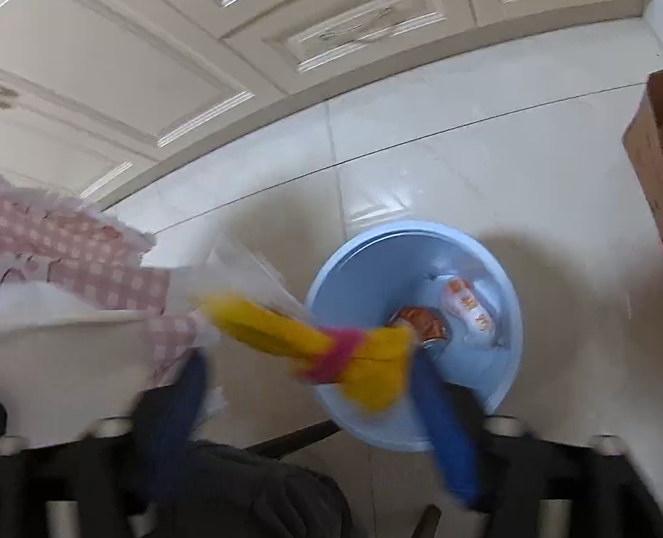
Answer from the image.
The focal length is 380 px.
The white packet at (467, 308) appears at a camera distance of 56 centimetres.
In camera coordinates, the round blue bin at (368, 259) has a depth of 48 centimetres.
The crushed can at (420, 323) lies at roughly 59 centimetres from the camera.
Measured from the camera, the surface at (235, 49) is 57 centimetres away.
The surface at (445, 290) is at a depth of 59 centimetres.
